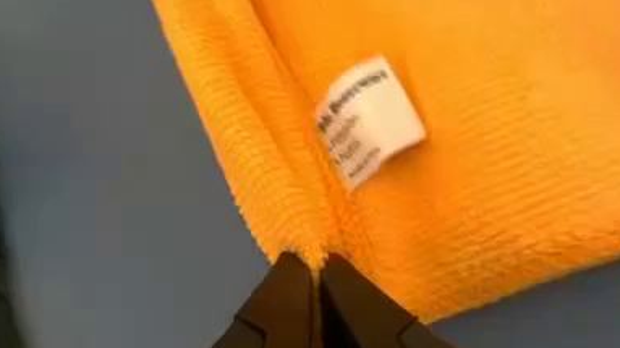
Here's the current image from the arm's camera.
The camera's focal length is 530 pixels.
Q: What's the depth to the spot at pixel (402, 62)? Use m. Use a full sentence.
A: The range from the camera to the spot at pixel (402, 62) is 0.133 m.
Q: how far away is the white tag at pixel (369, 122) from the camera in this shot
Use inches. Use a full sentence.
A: The white tag at pixel (369, 122) has a depth from the camera of 4.8 in.
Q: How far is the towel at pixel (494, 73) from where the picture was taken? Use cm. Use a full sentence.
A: The towel at pixel (494, 73) sits 12.4 cm from the camera.
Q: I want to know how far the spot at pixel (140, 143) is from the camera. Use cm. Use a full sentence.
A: The spot at pixel (140, 143) has a depth from the camera of 16.3 cm.
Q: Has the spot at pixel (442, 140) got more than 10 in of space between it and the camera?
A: no
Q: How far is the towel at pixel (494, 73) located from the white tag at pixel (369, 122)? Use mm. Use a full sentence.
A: In the real scene, the towel at pixel (494, 73) and the white tag at pixel (369, 122) are separated by 30 mm, point to point.
